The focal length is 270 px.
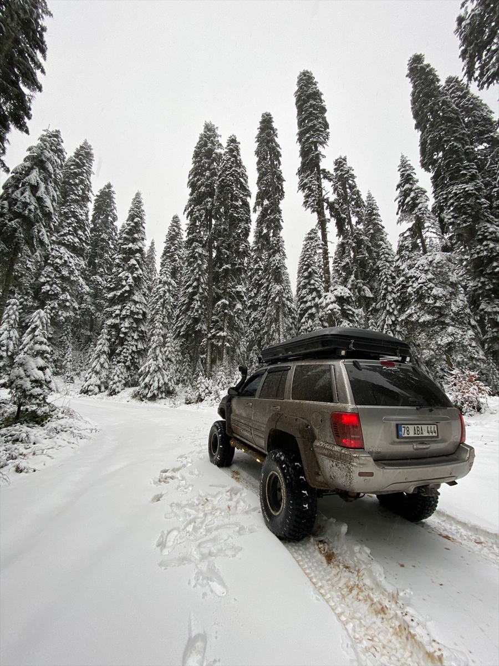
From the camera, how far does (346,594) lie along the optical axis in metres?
2.27

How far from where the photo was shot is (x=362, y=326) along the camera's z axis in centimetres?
1753

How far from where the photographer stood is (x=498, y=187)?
594 inches

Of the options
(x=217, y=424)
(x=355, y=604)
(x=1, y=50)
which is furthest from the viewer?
(x=1, y=50)

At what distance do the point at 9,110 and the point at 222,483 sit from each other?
39.0 ft

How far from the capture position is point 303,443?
2.93 metres

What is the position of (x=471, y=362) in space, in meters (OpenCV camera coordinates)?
(11.52, 1.51, 14.09)

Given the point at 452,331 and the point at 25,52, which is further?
the point at 452,331

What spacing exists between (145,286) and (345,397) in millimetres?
21510

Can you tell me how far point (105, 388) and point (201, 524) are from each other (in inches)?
718

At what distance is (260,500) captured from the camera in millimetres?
3434

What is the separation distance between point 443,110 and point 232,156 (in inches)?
536

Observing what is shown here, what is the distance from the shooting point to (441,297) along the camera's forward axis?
1533 cm

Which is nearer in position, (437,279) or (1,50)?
(1,50)

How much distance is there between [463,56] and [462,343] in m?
12.3

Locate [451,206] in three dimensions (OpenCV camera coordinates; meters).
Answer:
(11.63, -7.29, 15.59)

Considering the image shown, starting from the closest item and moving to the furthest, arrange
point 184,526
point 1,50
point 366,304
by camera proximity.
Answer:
point 184,526
point 1,50
point 366,304

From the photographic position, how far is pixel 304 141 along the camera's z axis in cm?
1526

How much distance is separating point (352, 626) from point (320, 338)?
8.08 feet

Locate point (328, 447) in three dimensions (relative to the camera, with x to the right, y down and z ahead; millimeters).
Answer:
(772, 1119, 2648)

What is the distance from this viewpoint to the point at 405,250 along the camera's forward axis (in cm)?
1852

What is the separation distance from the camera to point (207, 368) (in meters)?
16.8

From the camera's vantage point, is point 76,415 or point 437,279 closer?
point 76,415
